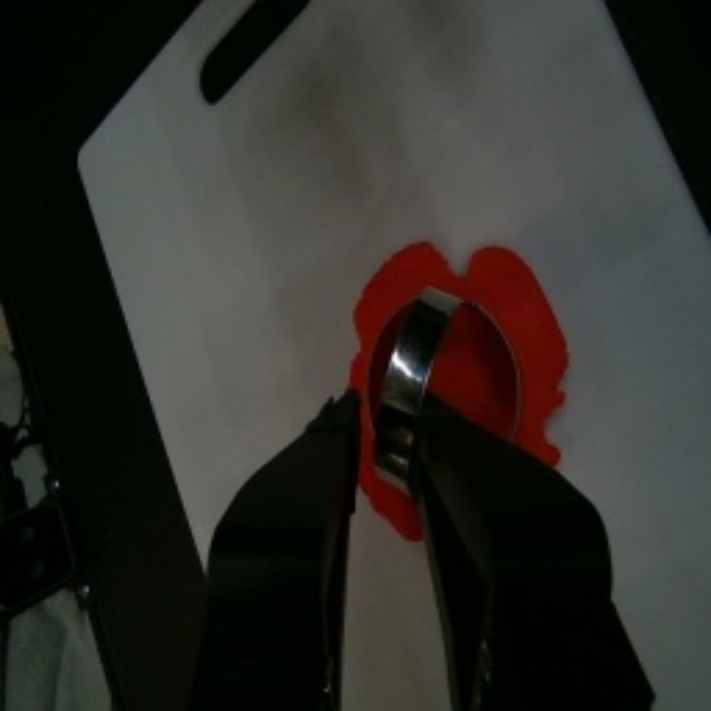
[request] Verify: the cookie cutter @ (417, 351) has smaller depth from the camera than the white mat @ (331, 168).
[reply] Yes.
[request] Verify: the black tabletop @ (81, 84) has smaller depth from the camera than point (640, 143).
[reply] No.
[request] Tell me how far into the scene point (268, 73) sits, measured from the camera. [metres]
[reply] Estimated at 0.249 m.
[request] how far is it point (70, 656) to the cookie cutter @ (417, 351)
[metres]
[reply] Somewhere around 0.325 m.
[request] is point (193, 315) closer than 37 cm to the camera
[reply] Yes.
